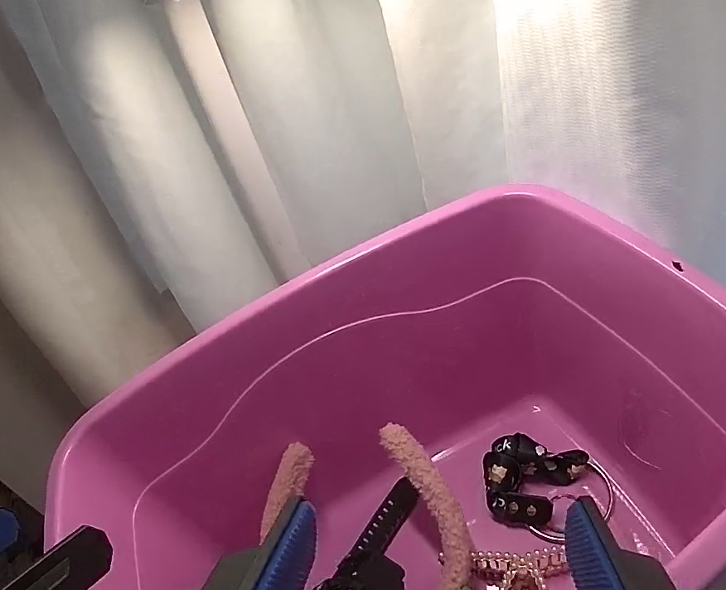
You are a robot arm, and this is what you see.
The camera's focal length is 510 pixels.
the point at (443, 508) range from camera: 0.287 metres.
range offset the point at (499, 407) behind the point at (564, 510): 0.080 metres.
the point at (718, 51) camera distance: 0.172 metres.
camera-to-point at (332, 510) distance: 0.377 metres.
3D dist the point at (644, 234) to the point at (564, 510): 0.204 metres.
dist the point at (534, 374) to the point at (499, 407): 0.041 metres.
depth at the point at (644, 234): 0.237 metres.
